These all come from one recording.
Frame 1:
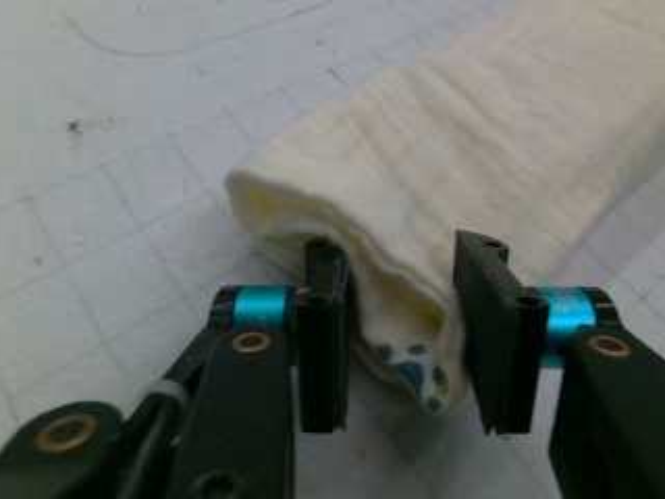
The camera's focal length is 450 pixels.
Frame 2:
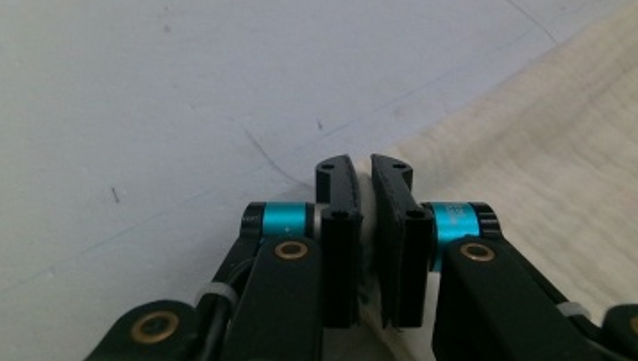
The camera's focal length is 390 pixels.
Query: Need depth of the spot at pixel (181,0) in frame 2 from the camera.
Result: 15.6 centimetres
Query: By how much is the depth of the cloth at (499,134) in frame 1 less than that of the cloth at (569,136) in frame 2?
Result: 3.3 centimetres
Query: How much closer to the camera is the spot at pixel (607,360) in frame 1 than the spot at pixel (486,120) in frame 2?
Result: 8.0 centimetres
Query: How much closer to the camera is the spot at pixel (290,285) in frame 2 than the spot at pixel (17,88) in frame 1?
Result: 8.0 centimetres
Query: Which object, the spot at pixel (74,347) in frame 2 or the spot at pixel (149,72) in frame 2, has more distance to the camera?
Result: The spot at pixel (149,72) in frame 2
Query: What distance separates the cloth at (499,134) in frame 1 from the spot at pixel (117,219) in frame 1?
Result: 10.0 centimetres
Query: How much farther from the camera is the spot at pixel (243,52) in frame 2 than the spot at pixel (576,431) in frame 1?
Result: 8.4 centimetres
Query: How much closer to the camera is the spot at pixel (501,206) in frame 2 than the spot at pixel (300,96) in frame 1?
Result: 2.5 centimetres
